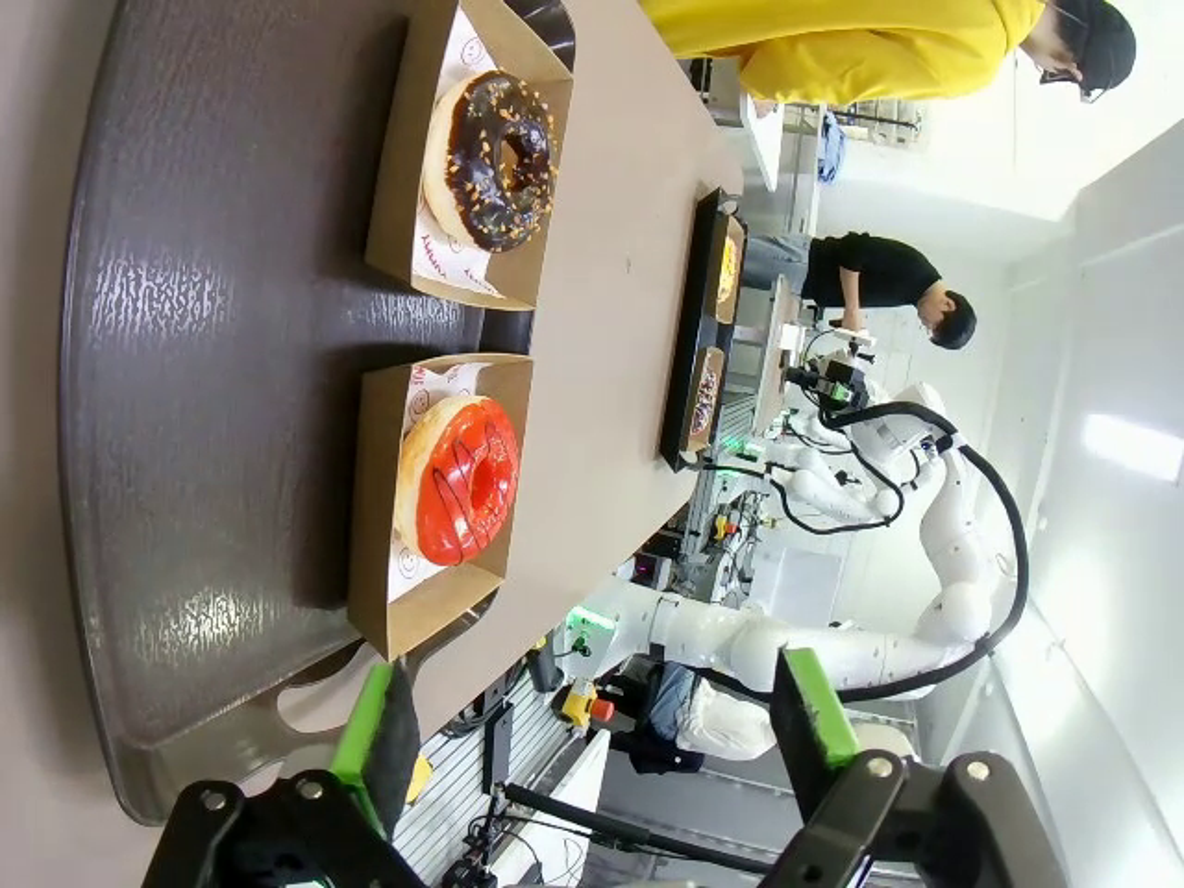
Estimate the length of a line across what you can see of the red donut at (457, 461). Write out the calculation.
Real size ≈ 9.0 cm
Edges: (449, 565), (464, 396)
Size in pixels = sqrt((464 - 449)^2 + (565 - 396)^2) = 170 px
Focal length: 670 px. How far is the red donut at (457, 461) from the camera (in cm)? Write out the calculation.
Depth = focal length * real size / size in pixels = 670 * 9.0 / 170 = 35.5 cm
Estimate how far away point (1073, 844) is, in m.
1.816
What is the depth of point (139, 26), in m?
0.143
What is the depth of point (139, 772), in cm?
19.4
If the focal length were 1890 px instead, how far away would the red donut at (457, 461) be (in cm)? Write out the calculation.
Depth = focal length * real size / size in pixels = 1890 * 9.0 / 170 = 100.1 cm
